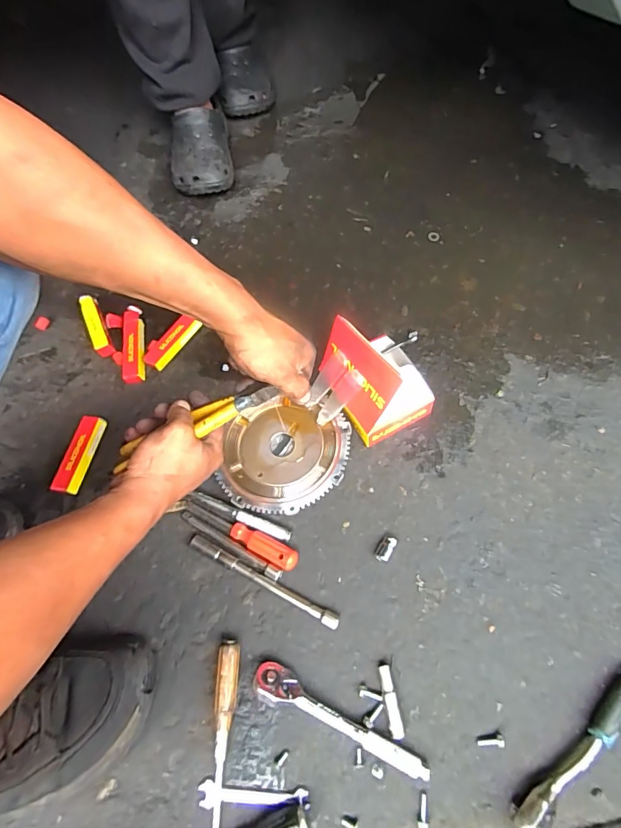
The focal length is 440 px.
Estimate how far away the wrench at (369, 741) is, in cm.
45.7
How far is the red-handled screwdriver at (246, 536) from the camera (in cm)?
55.2
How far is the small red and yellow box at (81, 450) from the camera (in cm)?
61.0
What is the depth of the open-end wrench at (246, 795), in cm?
44.1
